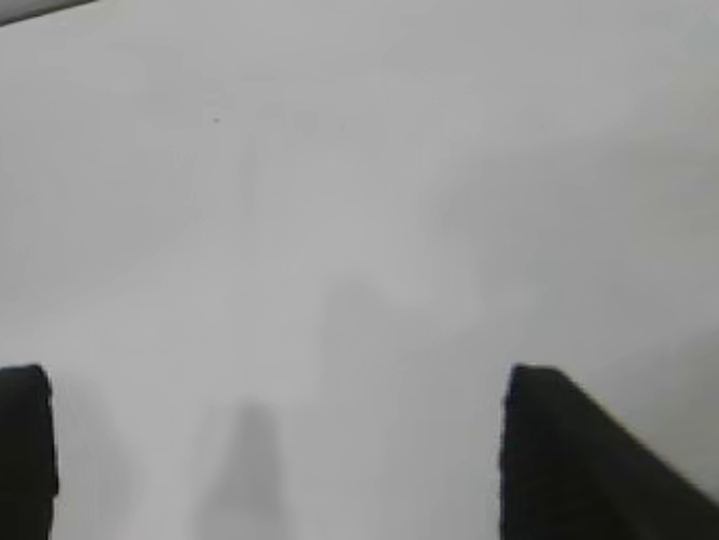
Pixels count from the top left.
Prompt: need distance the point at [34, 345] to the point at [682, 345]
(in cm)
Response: 17.2cm

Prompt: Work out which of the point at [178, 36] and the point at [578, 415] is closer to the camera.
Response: The point at [578, 415] sits closer.

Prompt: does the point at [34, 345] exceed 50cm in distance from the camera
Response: Nope.

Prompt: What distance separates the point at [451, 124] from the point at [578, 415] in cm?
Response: Roughly 20.5cm.

